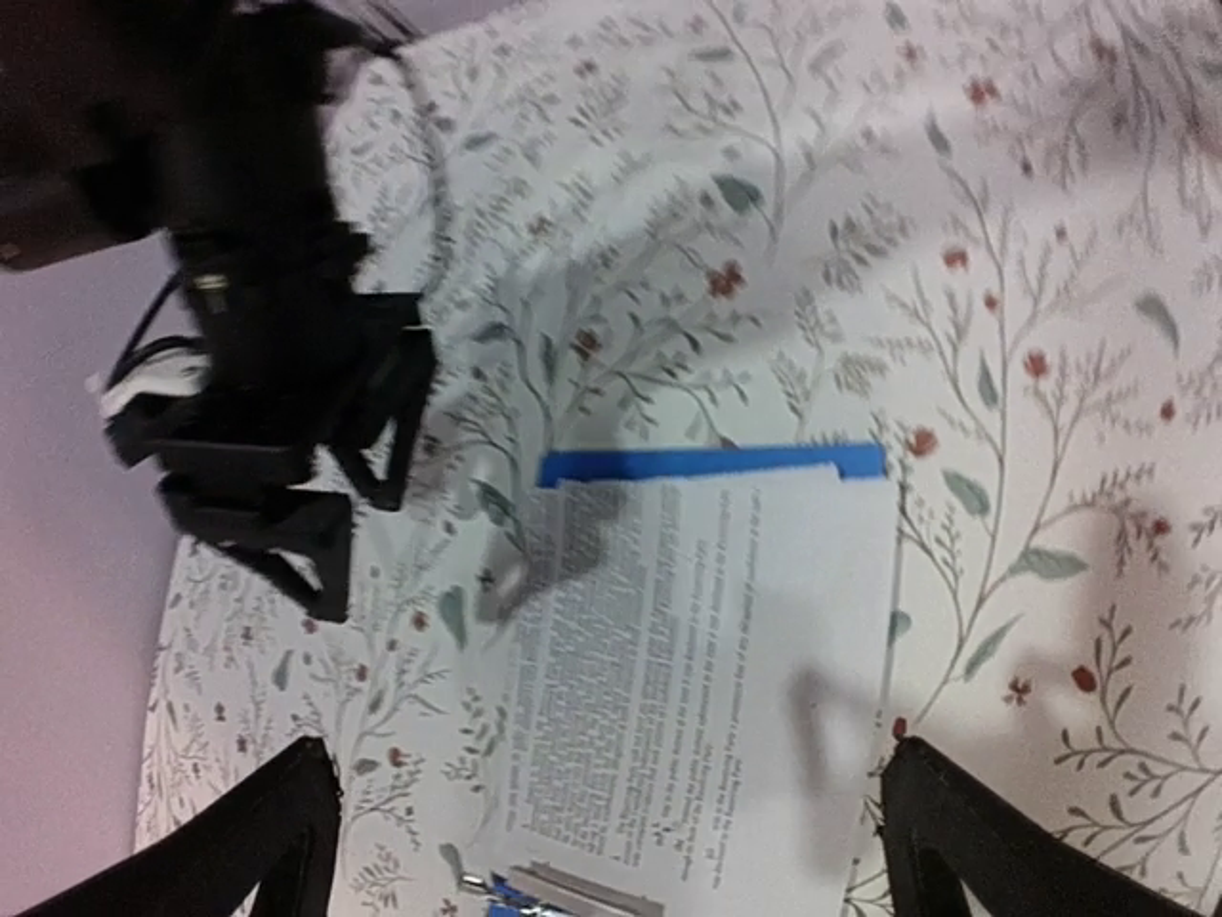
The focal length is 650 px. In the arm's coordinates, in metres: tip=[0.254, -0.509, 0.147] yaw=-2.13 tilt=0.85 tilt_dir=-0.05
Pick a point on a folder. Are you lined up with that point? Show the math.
Folder: pixel (711, 465)
Spot straight below the gripper: (808, 693)
Offset right in the image: about -0.038 m
Offset up in the image: about 0.093 m
Image right, in the arm's axes = (cos(yaw), sin(yaw)) = (cos(-2.13), sin(-2.13)) = (-0.531, -0.848)
Image up, in the arm's axes = (-sin(yaw), cos(yaw)) = (0.848, -0.531)
Move = offset right * image right + offset up * image up = -0.038 * (-0.531, -0.848) + 0.093 * (0.848, -0.531) = (0.099, -0.017) m
Goal = tip + move = (0.254, -0.509) + (0.099, -0.017) = (0.353, -0.526) m
Length of the move = sqrt(0.099^2 + (-0.017)^2) = 0.100 m
Lined up (within 0.02 m)? 0.100 >= 0.02, so no
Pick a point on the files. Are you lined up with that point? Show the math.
Files: pixel (726, 669)
Spot straight below the gripper: (808, 693)
Offset right in the image: about -0.033 m
Offset up in the image: about 0.009 m
Image right, in the arm's axes = (cos(yaw), sin(yaw)) = (cos(-2.13), sin(-2.13)) = (-0.531, -0.848)
Image up, in the arm's axes = (-sin(yaw), cos(yaw)) = (0.848, -0.531)
Move = offset right * image right + offset up * image up = -0.033 * (-0.531, -0.848) + 0.009 * (0.848, -0.531) = (0.025, 0.023) m
Goal = tip + move = (0.254, -0.509) + (0.025, 0.023) = (0.279, -0.486) m
Length of the move = sqrt(0.025^2 + 0.023^2) = 0.034 m
Lined up (within 0.02 m)? 0.034 >= 0.02, so no
